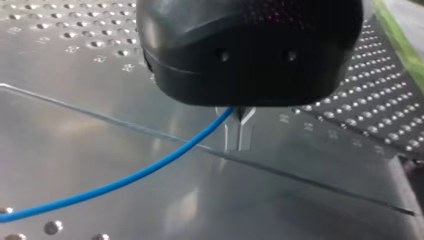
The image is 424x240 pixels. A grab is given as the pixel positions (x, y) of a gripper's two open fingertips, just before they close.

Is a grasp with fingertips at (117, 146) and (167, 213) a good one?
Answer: No

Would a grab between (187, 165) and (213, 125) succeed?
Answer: Yes

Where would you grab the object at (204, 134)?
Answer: [[148, 142], [244, 158]]

